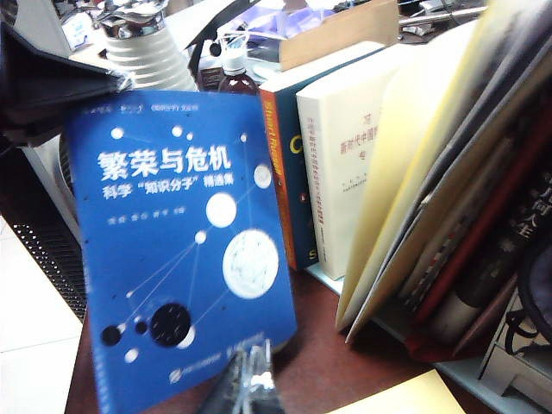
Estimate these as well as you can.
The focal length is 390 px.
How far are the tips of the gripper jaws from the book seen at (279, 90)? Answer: 9.7 in
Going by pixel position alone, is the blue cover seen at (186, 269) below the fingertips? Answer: no
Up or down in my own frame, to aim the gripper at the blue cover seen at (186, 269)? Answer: down
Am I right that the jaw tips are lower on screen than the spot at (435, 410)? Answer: no
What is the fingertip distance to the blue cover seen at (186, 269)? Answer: 8.3 in
